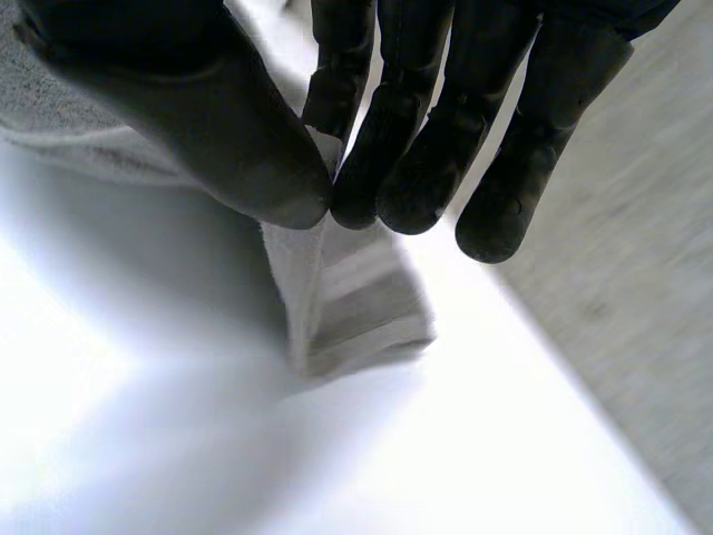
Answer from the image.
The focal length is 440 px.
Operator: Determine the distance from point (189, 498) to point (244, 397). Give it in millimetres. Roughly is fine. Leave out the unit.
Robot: 61
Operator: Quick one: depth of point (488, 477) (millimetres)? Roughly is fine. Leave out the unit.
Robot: 351
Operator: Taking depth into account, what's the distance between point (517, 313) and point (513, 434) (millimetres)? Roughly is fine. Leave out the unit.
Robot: 199
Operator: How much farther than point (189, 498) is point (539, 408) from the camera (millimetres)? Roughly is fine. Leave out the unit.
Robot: 239
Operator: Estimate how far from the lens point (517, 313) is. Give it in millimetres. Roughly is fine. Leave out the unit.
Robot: 568
